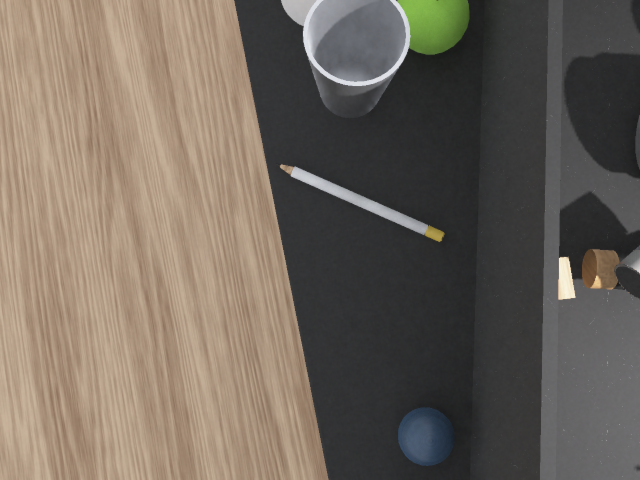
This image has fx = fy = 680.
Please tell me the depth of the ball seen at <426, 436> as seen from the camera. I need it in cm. Maybe 49.5 cm.
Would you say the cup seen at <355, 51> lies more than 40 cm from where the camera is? yes
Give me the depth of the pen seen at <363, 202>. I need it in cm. It's about 55.2 cm away.
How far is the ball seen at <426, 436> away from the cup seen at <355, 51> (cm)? Just about 30.9 cm.
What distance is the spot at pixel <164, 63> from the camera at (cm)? That's 147.1 cm.
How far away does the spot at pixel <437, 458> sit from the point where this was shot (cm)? 49.8 cm, roughly.
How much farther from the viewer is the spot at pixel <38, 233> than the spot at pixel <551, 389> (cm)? 104.9 cm farther.
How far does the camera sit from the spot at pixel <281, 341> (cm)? Somewhere near 139.4 cm.
